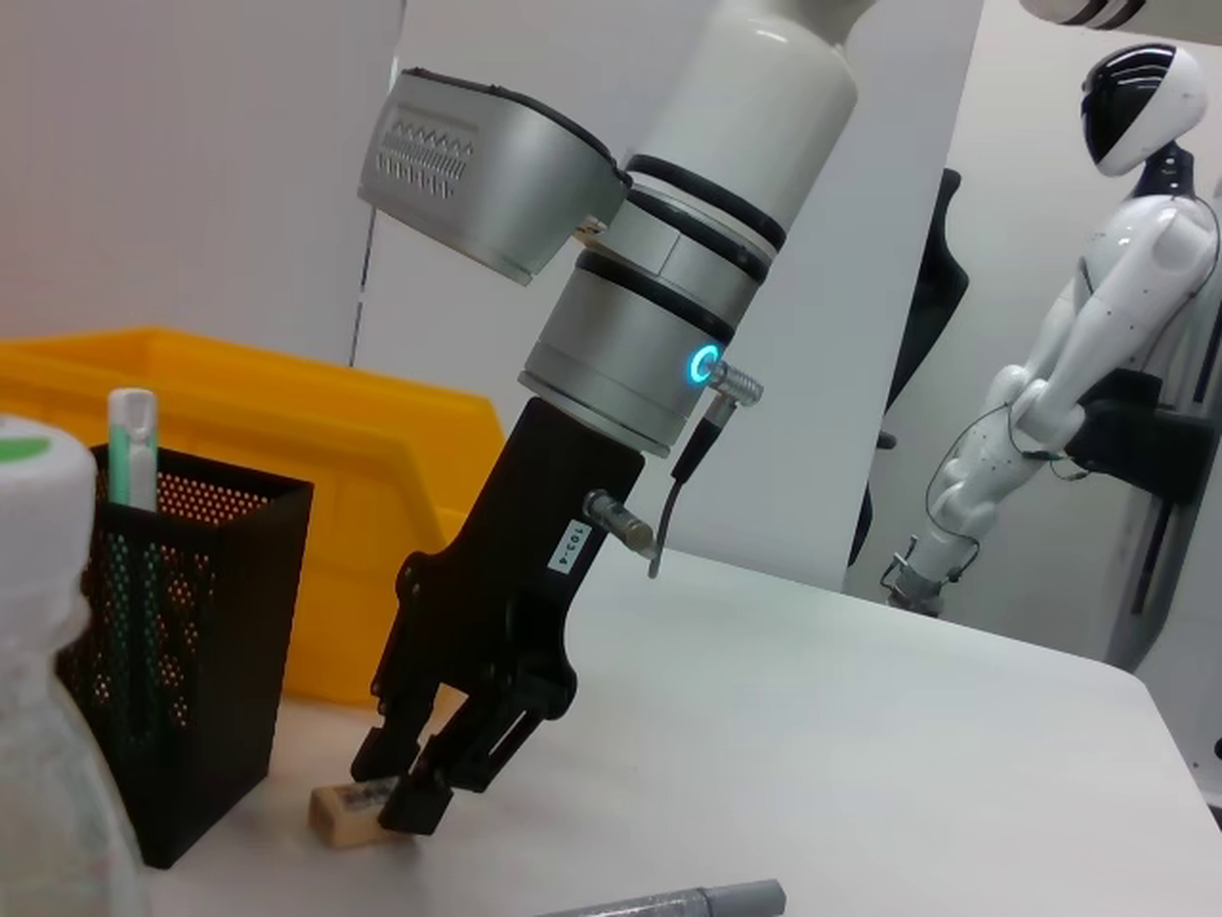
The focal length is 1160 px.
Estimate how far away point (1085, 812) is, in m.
0.52
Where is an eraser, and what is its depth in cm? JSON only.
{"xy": [358, 812], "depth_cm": 38.1}
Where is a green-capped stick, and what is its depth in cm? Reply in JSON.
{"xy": [132, 461], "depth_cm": 38.1}
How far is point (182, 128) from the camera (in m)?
0.66
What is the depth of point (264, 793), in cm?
40.6
